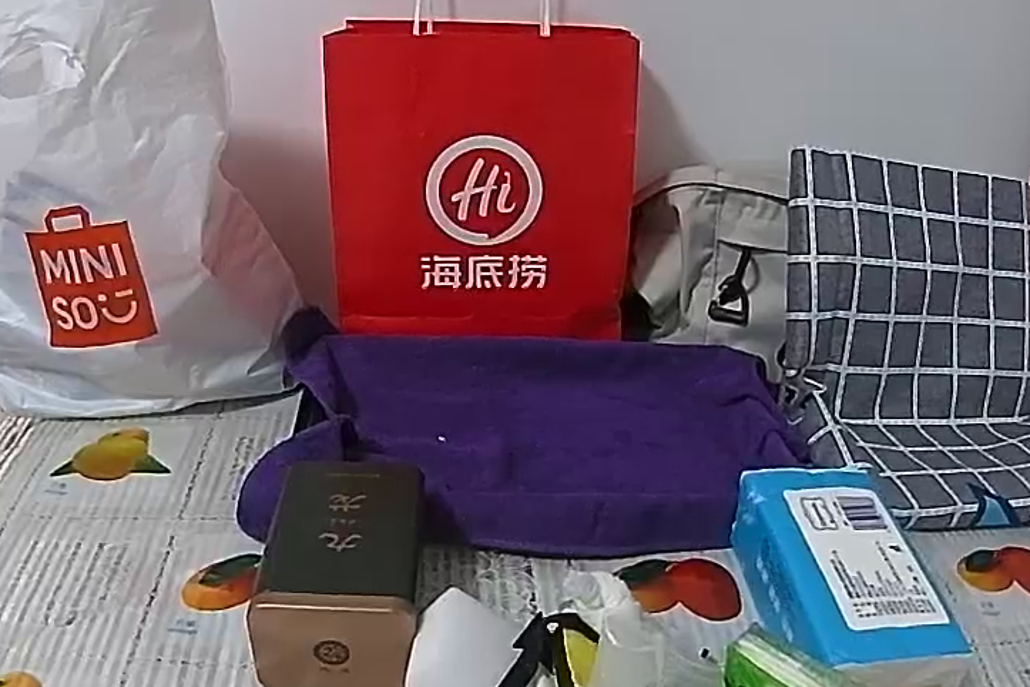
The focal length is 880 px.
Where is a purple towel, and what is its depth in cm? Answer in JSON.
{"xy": [537, 446], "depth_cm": 62.0}
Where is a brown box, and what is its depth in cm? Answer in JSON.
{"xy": [336, 589], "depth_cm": 41.3}
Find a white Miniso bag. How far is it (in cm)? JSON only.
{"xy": [108, 245], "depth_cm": 54.2}
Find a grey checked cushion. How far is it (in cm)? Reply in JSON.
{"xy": [919, 318], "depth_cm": 63.0}
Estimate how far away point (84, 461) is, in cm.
60.0
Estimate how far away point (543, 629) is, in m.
0.40
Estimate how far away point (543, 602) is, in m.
0.50
